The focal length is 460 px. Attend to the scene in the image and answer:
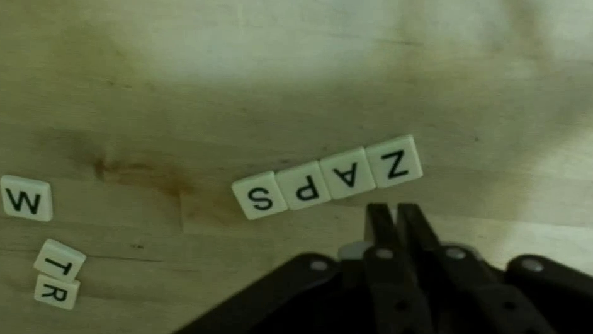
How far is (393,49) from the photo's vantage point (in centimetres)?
16.2

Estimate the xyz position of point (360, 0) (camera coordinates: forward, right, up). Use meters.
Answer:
(0.154, 0.021, 0.054)

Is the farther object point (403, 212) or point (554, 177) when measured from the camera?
point (554, 177)

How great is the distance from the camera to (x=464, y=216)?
0.197 metres

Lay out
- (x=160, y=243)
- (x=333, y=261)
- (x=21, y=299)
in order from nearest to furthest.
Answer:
(x=333, y=261)
(x=160, y=243)
(x=21, y=299)

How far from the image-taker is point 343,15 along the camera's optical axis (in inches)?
6.17

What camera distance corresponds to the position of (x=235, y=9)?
0.158 metres

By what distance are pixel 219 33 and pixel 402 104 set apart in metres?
0.070

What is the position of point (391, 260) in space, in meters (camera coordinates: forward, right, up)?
(0.123, 0.026, -0.025)

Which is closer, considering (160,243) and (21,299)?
(160,243)

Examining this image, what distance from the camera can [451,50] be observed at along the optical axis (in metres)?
0.161

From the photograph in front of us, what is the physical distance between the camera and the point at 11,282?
0.227m

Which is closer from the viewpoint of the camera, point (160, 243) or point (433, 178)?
point (433, 178)

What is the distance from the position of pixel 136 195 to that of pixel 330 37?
0.343 feet

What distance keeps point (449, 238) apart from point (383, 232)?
0.076 meters

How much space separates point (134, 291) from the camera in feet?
0.748

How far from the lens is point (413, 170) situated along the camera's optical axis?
183 millimetres

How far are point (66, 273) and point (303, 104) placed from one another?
13.9 cm

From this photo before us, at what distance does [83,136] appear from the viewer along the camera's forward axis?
184mm

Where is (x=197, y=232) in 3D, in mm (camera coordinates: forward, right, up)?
(207, -44, -29)

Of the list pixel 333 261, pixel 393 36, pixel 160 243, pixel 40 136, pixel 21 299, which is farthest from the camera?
pixel 21 299

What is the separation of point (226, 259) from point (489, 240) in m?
0.120
